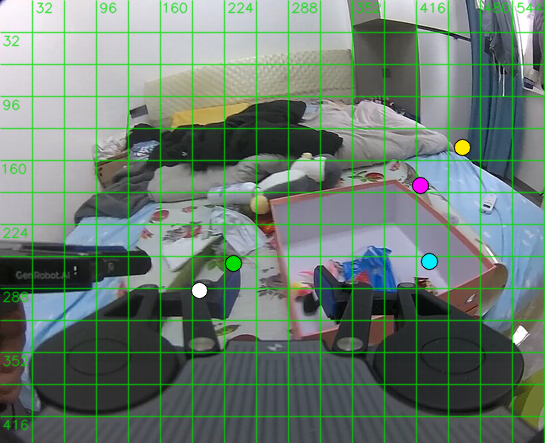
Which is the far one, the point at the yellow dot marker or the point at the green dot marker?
The point at the yellow dot marker
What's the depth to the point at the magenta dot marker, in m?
Around 0.608 metres
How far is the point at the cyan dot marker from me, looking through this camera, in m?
Around 0.454 metres
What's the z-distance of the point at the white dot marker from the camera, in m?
Around 0.094 metres
